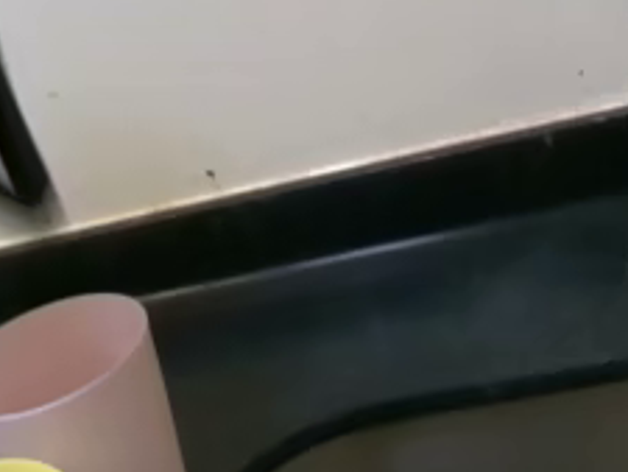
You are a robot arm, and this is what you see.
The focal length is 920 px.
**The spot at x=450, y=127 and the pink cup at pixel x=76, y=420: distance?**
27.3 cm

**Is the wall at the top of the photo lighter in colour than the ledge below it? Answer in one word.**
Yes

**Which is nearer to the camera, would you say: the spot at x=369, y=445 or the pink cup at pixel x=76, y=420?**
The pink cup at pixel x=76, y=420

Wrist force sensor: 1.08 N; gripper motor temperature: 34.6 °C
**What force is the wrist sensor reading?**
1.08 N

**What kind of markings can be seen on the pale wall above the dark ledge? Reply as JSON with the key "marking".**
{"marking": "small dark specks"}

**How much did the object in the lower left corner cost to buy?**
The photo can't show what it cost.

